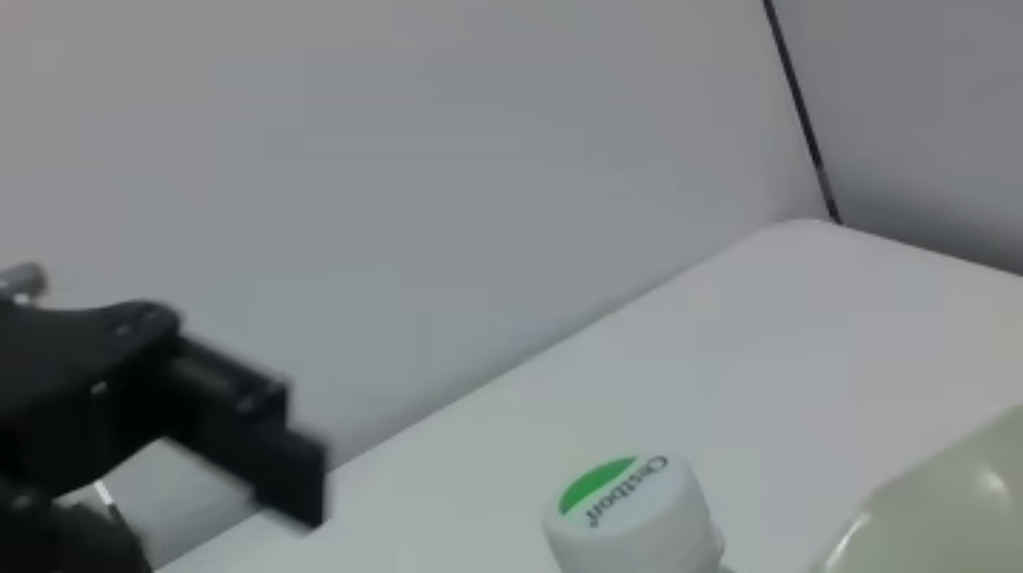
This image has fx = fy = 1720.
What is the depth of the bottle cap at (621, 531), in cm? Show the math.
Real size ≈ 3.1 cm
Edges: (556, 560), (703, 497)
Size in the image = √((703 - 556)² + (560 - 497)²) = 160 px
Distance from the camera = focal length · real size / size in the image = 1720 · 3.1 / 160 = 33.3 cm
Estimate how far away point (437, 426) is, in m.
0.86
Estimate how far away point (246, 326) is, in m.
0.85
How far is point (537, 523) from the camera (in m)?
0.73
